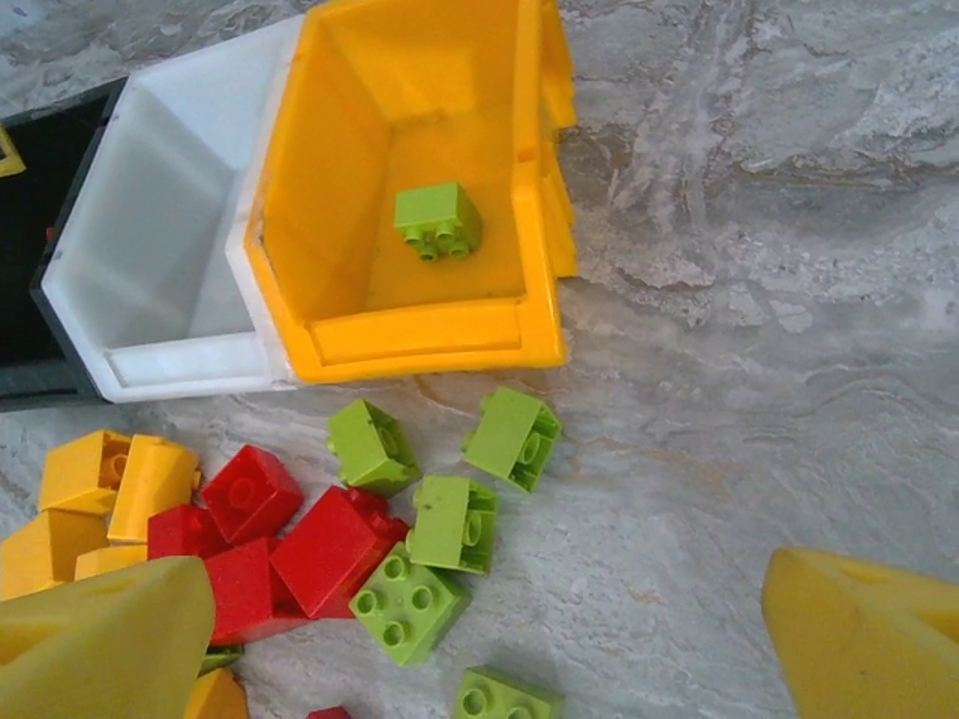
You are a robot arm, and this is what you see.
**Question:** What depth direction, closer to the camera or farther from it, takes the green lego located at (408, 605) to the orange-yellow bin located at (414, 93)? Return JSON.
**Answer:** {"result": "farther"}

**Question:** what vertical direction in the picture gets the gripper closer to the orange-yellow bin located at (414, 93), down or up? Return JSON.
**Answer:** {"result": "up"}

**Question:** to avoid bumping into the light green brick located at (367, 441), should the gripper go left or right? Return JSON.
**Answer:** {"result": "right"}

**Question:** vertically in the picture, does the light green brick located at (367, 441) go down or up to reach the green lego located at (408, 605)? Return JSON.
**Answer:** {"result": "down"}

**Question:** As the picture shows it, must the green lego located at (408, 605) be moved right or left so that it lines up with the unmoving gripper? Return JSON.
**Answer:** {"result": "right"}

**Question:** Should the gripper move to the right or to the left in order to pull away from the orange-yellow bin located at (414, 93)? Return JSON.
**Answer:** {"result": "right"}

